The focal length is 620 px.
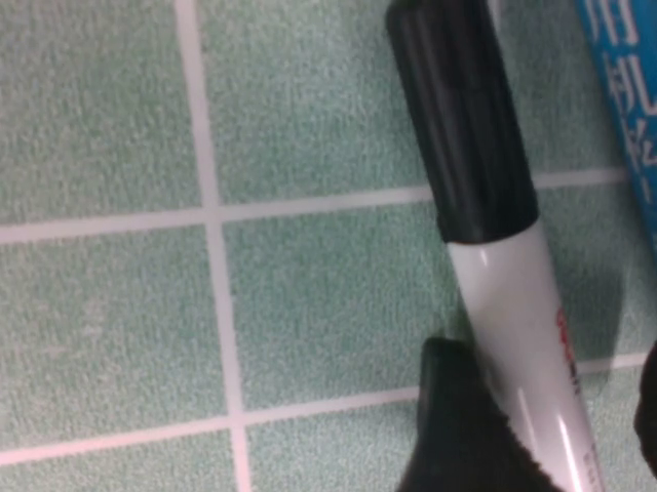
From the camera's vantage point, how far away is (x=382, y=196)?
107 mm

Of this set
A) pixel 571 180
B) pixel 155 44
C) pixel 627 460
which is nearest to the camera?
pixel 155 44

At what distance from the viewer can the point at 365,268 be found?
0.111 m

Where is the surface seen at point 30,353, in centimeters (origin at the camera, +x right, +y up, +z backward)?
(-4.9, -1.7, -10.4)

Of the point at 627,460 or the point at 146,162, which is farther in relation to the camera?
the point at 627,460

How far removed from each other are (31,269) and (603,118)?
3.90 inches

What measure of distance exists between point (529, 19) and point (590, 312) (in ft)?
0.183

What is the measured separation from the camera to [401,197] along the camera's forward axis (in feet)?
0.354

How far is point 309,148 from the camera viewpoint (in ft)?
0.334

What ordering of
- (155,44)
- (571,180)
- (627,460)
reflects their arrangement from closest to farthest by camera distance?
(155,44), (571,180), (627,460)

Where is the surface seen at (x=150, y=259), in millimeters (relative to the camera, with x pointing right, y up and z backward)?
(-30, -1, -102)

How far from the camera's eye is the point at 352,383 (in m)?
0.117

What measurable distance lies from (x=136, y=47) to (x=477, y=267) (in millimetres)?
63

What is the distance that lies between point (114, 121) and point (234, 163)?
0.062ft

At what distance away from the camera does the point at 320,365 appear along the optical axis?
0.376ft

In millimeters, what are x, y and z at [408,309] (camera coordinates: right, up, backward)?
(14, -11, -114)

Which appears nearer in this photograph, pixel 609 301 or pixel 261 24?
pixel 261 24

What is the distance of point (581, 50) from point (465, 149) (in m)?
0.031

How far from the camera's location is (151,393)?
0.360ft

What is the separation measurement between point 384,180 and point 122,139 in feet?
0.139

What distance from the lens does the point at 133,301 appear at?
104mm

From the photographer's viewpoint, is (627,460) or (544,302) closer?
(544,302)

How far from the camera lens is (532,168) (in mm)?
111
